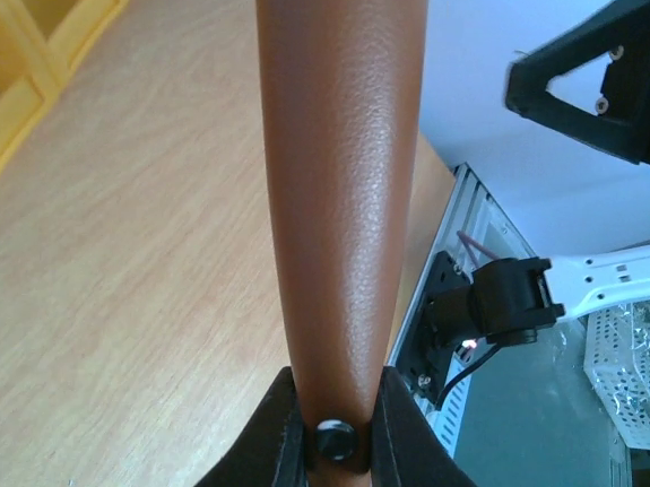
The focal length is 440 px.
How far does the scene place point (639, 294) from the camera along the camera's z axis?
40.4 cm

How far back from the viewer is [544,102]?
0.139 m

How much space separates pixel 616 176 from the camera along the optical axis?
64.9 cm

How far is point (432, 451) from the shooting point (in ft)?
0.199

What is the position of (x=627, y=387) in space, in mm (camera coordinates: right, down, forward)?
(498, 236, 715)

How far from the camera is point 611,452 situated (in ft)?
2.427

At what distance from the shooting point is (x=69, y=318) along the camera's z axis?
0.297 m

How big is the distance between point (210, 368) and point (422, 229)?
0.352m

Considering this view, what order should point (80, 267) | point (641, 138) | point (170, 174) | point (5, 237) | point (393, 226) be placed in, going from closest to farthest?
point (393, 226)
point (641, 138)
point (5, 237)
point (80, 267)
point (170, 174)

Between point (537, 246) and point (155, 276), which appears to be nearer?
point (155, 276)

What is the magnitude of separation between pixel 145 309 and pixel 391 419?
0.299 meters

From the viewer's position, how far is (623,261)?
0.412m

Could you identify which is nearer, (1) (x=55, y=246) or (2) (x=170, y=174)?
(1) (x=55, y=246)

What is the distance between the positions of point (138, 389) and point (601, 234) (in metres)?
0.733

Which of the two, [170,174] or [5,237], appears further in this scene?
[170,174]

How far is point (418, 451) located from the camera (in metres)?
0.060

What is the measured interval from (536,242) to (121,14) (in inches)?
28.34

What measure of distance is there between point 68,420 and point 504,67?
0.635 metres

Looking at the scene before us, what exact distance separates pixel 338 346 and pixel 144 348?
0.977 ft

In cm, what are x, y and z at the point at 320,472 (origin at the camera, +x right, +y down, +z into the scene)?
(-0.1, 3.7, 7.1)

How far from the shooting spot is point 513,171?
0.713 meters

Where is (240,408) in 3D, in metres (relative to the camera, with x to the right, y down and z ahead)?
(-0.067, 0.131, 0.354)

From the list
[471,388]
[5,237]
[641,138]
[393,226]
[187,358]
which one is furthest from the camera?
[471,388]
